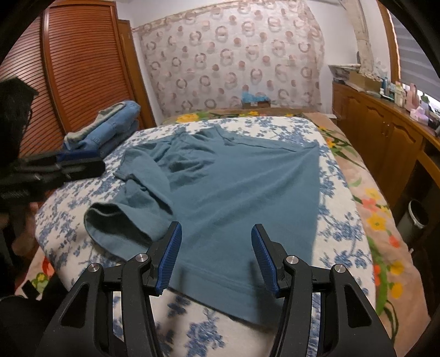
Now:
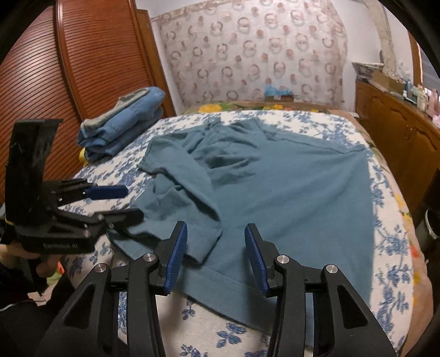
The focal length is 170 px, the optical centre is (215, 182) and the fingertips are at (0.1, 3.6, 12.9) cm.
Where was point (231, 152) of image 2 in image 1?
[189, 157]
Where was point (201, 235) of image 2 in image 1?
[157, 224]
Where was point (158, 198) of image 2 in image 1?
[127, 198]
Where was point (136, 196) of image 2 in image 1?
[112, 199]
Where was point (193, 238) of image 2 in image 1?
[153, 229]
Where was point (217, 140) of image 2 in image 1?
[180, 148]
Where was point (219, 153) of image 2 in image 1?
[178, 159]
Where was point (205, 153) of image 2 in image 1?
[168, 160]
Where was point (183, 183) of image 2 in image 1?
[147, 185]
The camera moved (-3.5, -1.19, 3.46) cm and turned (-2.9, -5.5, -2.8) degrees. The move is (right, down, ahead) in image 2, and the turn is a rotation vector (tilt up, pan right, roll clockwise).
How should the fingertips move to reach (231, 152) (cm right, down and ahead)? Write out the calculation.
In image 1: (189, 157)
Lens distortion: small
With the camera's turn undone = (189, 157) rotated by (2.9, 5.5, 2.8) degrees = (207, 148)
Shift in x = 207 − 231 = -24 px
Pixels from centre = 207 − 215 = -8 px
Depth = (focal length × move right − pixels from centre × move ahead) ÷ shift = (170 × (-3.5) − (-8) × 3.46) ÷ (-24) = (-595 − (-27.68)) ÷ (-24) = -567.32 ÷ (-24) = 23.6 cm
Right of the camera = (x − centre x) × depth ÷ focal length = (231 − 215) × 23.6 ÷ 170 = 2.2 cm
Down from the camera = (y − centre y) × depth ÷ focal length = (152 − 182) × 23.6 ÷ 170 = -4.2 cm
Offset = (right, down, depth) − fingertips = (2.2, -4.2, 23.6) − (0.1, 3.6, 12.9) = (2.1, -7.8, 10.7) cm
Between the fingers? no
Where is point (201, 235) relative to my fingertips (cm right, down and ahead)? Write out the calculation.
In image 1: (157, 224)
Lens distortion: too large to triangulate
Depth ≈ 14.4 cm
Right of the camera ≈ -1.2 cm
Down from the camera ≈ 4.7 cm
Offset = (right, down, depth) − fingertips = (-1.2, 4.7, 14.4) − (0.1, 3.6, 12.9) = (-1.3, 1.1, 1.5) cm
Between the fingers? maybe
